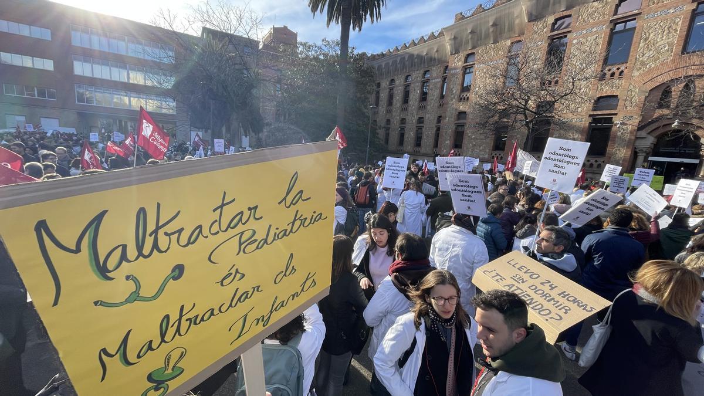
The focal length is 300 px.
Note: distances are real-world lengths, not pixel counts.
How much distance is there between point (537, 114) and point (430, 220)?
13.6 m

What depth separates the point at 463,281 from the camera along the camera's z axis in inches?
124

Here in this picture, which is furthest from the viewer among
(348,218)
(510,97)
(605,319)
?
(510,97)

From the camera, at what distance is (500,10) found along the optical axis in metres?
21.3

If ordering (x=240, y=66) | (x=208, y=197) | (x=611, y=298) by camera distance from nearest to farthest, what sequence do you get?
(x=208, y=197), (x=611, y=298), (x=240, y=66)

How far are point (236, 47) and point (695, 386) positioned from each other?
25.3m

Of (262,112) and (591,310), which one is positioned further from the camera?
(262,112)

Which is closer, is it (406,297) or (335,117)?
(406,297)

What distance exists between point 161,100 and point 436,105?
3169 cm

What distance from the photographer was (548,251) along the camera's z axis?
124 inches

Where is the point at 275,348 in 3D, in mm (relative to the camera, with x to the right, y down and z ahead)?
(-417, 818, 1618)

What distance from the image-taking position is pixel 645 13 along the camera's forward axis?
595 inches

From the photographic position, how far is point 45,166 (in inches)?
184

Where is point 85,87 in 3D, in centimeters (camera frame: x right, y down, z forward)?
(-3273, -1364, 3656)

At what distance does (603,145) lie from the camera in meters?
17.1

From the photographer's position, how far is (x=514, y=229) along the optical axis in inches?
188

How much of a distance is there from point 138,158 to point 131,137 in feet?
16.0

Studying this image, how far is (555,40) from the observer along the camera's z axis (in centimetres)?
1881

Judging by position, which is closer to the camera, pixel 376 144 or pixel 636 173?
pixel 636 173

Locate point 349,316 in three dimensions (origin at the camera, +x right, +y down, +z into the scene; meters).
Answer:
(-0.02, 0.96, 2.41)

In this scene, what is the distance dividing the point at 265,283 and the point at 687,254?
4615 mm

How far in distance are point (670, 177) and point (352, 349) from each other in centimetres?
2120

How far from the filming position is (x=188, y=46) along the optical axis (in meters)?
21.2
